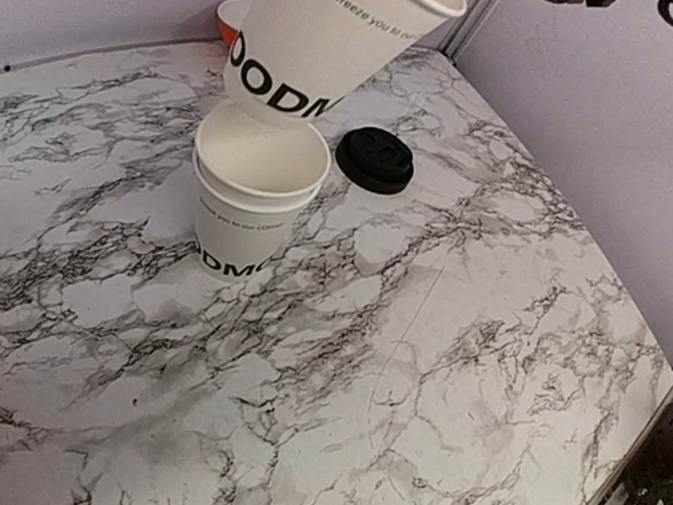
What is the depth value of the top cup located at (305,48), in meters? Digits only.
0.180

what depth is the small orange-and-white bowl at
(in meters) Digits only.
0.479

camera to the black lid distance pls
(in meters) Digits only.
0.461

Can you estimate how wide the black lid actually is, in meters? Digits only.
0.086

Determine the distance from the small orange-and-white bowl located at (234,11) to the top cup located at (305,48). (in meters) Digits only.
0.428

